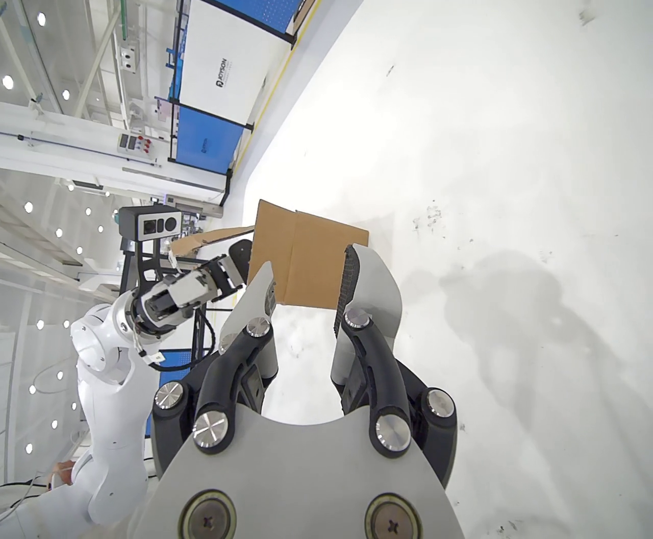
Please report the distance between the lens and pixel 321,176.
34.1 cm

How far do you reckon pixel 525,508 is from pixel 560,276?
11.8 cm

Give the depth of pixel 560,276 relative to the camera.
11.1 cm

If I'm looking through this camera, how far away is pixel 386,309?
9.2 cm

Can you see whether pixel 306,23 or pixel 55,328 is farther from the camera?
pixel 55,328

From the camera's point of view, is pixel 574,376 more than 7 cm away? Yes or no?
yes

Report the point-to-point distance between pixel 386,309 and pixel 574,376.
10.1 cm

